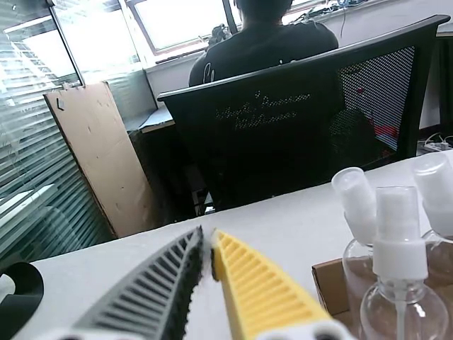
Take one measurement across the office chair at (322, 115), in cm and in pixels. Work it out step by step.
True size ~ 44.8 cm
Endpoints: (191, 153), (426, 86)
Size in the image = sqrt((426 - 191)**2 + (153 - 86)**2) = 244 px
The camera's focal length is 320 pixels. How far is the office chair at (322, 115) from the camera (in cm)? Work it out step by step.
Distance = focal length * true size / size in the image = 320 * 44.8 / 244 = 58.8 cm
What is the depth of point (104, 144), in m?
1.162
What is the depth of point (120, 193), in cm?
118.1
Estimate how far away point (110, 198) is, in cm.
110.4
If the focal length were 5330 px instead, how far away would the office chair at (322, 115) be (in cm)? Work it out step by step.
Distance = focal length * true size / size in the image = 5330 * 44.8 / 244 = 978.6 cm
